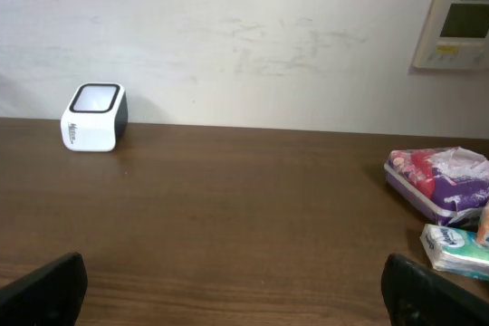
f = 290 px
Would a 15 inches advance of the TCP along its approach vector fall short of the purple pack? Yes or no? No
Looking at the image, how far left or right of the fingertips is the purple pack? Round it. Tell me briefly. Close to 10 inches to the right.
